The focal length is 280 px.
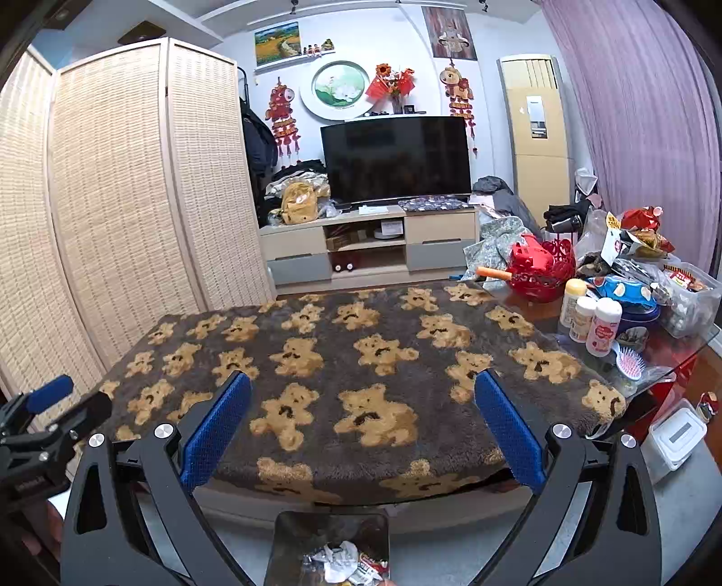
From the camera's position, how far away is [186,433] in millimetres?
69

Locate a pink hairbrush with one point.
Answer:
(630, 363)

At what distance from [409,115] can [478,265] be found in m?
1.234

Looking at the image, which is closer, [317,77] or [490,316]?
[490,316]

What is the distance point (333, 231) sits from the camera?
1.780 metres

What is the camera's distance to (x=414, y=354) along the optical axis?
490 millimetres

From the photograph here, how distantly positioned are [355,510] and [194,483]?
18.14 inches

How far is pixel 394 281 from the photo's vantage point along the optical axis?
1.834m

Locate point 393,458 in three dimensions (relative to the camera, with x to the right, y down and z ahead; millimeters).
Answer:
(41, 202, 302)

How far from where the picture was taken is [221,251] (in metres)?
1.029

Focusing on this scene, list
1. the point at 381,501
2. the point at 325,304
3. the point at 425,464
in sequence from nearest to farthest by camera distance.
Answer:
the point at 425,464 → the point at 381,501 → the point at 325,304

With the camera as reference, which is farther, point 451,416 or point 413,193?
point 413,193

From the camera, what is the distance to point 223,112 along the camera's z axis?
3.041 ft

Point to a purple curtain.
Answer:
(632,112)

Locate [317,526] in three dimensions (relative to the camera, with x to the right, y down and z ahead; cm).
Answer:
(-7.1, 38.1, 33.7)

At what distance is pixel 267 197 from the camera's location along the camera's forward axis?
6.087ft

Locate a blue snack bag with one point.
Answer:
[623,288]

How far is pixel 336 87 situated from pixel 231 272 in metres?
1.712

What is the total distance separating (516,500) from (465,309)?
50.0cm

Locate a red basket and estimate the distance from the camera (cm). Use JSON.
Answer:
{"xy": [542, 270], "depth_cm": 54.6}

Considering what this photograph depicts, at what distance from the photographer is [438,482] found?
0.974 feet
